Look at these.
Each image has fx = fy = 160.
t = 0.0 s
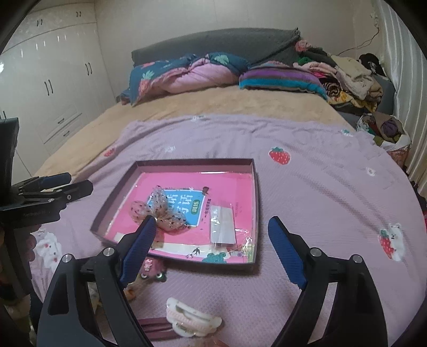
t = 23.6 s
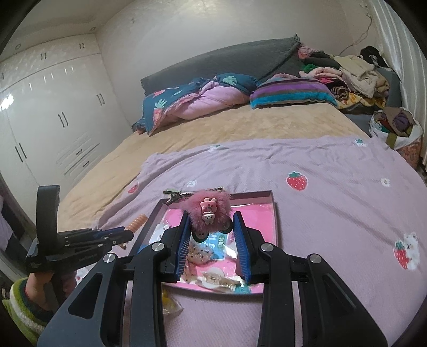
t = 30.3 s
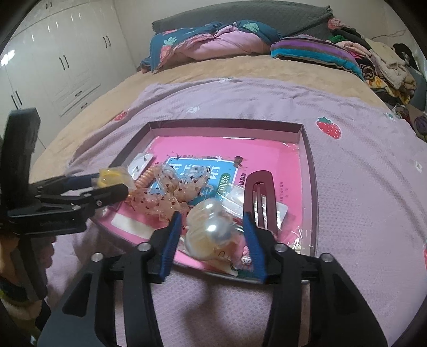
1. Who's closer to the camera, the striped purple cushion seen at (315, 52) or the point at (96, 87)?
The closer one is the striped purple cushion seen at (315, 52).
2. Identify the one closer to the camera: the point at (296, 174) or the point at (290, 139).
That would be the point at (296, 174).
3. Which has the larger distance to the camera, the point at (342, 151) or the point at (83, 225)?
That's the point at (342, 151).
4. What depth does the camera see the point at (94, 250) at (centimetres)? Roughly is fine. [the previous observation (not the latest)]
That's 14 cm.
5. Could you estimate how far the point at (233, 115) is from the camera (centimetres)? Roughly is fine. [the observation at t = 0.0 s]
The camera is 61 cm from the point at (233, 115).
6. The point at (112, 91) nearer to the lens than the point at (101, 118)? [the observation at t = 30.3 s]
no
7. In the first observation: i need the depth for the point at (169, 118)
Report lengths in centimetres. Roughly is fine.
It's about 73 cm away.
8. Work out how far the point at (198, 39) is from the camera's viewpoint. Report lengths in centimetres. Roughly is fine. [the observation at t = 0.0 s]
145 cm.
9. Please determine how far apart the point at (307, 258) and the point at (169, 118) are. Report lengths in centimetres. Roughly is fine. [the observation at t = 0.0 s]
Estimated: 78 cm.
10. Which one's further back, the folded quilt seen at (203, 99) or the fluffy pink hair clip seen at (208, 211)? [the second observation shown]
The folded quilt is further.
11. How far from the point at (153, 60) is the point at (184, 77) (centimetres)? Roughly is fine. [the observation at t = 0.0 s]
My estimate is 109 cm.
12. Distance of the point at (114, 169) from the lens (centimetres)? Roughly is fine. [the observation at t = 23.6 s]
Depth: 94 cm.
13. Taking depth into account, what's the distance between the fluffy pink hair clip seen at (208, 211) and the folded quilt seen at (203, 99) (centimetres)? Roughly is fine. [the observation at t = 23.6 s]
Somewhere around 125 cm.
